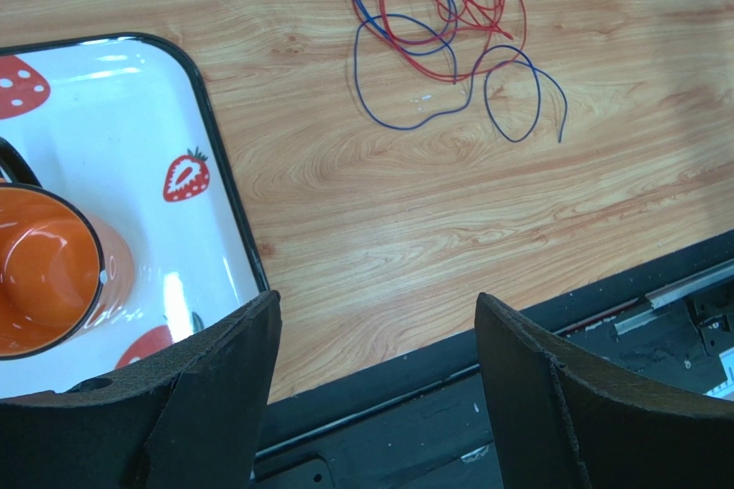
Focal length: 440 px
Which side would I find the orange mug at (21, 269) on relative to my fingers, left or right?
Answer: left
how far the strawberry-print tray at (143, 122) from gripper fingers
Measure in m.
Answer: 0.268
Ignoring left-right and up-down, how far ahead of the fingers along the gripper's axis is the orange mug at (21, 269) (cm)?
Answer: 8.9
